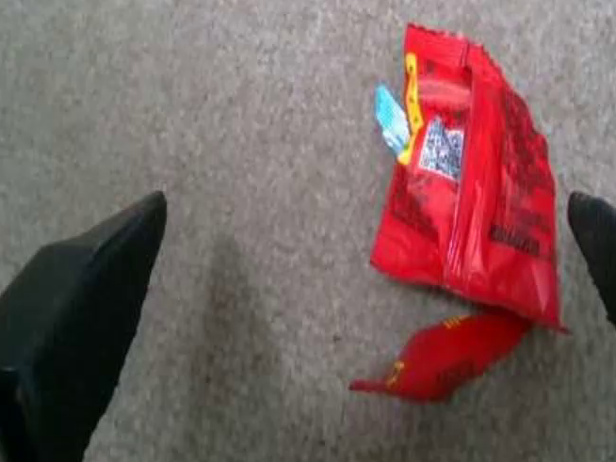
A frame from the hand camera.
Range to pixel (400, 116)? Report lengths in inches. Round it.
6 in

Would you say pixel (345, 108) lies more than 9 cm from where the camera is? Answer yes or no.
yes

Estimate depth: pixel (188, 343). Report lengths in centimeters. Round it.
13 cm

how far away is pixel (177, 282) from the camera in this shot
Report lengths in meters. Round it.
0.14 m

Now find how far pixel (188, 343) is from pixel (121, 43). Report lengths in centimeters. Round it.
9 cm

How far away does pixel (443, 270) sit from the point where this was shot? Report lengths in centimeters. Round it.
12 cm

